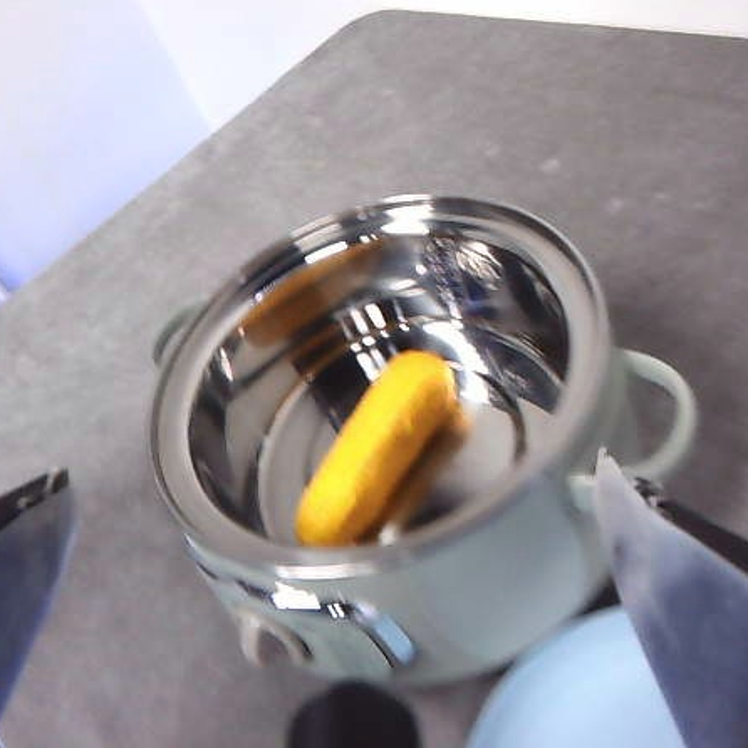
- shift to point the jaws at the steamer at column 465, row 599: 0.052 metres to the right, then 0.144 metres down
- end effector to the corn at column 378, row 445 axial: 0.239 metres
- the corn at column 378, row 445 side-to-side offset from the gripper axis: 0.020 metres to the right
- end effector to the steamer at column 465, row 599 axial: 0.143 metres
